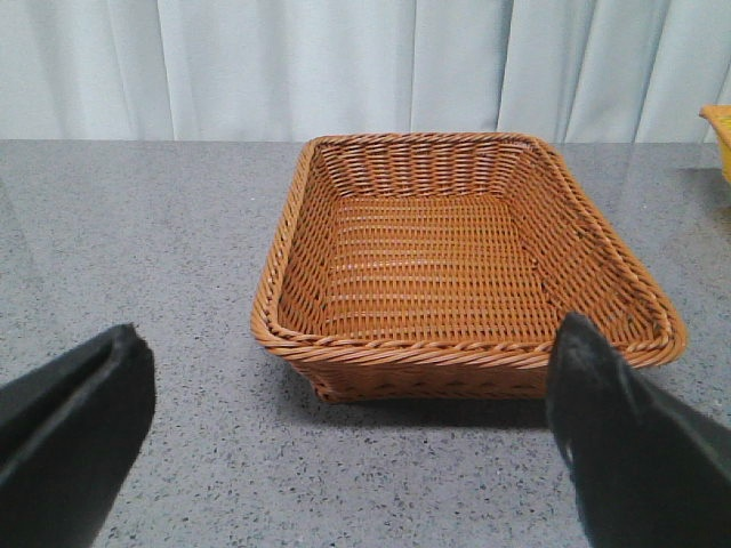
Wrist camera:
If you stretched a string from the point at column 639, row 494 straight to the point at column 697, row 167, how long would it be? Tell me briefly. Estimated: 28.3 in.
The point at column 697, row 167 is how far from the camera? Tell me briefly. The depth is 26.9 in.
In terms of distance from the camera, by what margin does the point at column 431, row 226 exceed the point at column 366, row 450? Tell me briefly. It's 8.3 in deeper.
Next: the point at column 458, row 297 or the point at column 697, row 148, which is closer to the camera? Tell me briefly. The point at column 458, row 297, by the look of it.
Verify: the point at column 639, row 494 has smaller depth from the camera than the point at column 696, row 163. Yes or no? Yes.
